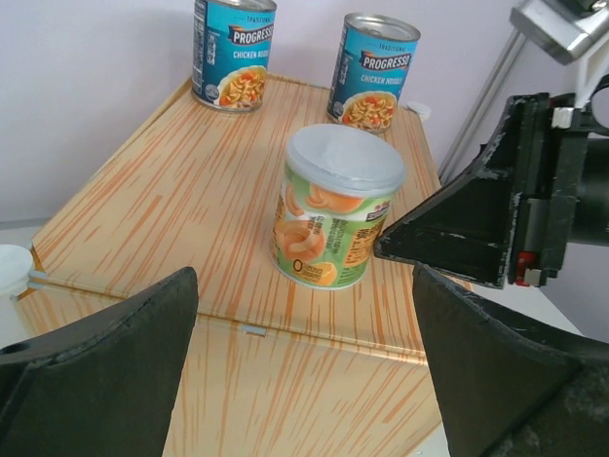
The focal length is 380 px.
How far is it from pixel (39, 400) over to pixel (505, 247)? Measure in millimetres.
about 207mm
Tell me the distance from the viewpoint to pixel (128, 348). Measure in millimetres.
about 92mm
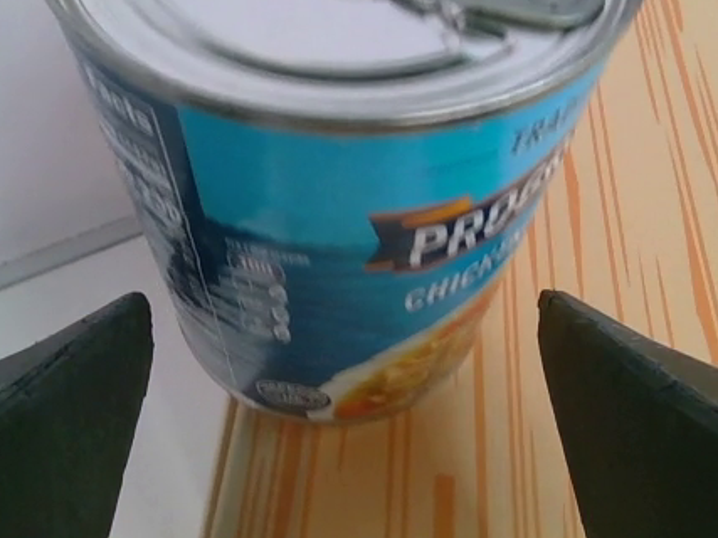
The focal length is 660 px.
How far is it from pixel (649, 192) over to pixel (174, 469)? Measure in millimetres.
about 384mm
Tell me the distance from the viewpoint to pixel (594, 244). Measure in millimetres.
about 187mm
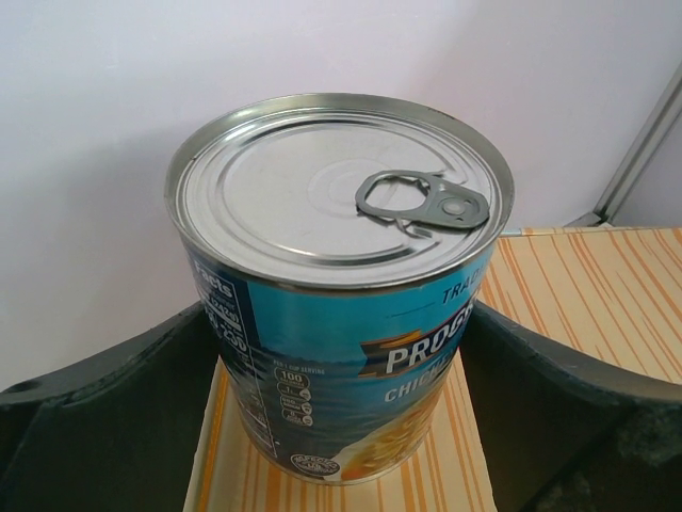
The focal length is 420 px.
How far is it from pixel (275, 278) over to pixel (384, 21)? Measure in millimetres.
about 247mm
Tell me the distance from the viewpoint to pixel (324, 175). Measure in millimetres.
about 101mm
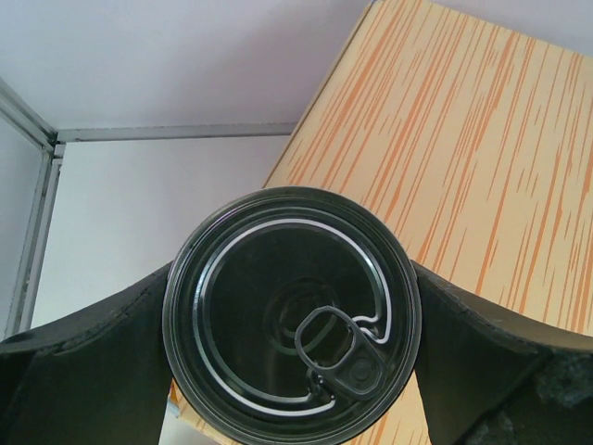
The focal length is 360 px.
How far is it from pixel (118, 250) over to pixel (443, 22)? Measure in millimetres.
about 525mm
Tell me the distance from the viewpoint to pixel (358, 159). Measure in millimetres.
about 279mm
